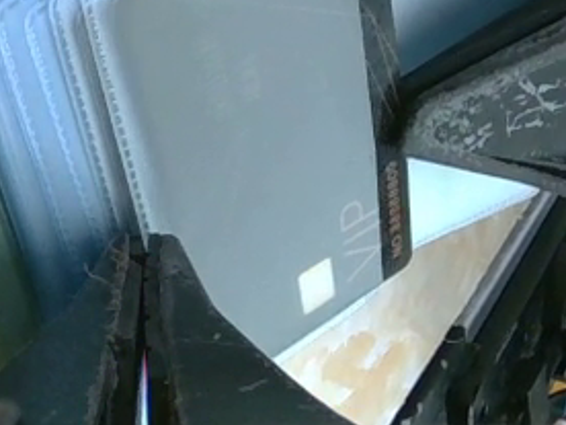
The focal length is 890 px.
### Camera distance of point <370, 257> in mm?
192

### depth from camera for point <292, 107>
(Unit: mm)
163

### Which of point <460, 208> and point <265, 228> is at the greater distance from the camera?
point <460, 208>

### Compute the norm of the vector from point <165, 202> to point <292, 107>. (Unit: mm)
31

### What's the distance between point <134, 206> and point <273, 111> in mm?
32

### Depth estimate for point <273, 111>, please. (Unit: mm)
160

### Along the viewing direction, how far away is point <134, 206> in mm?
144

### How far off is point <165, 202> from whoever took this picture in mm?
149

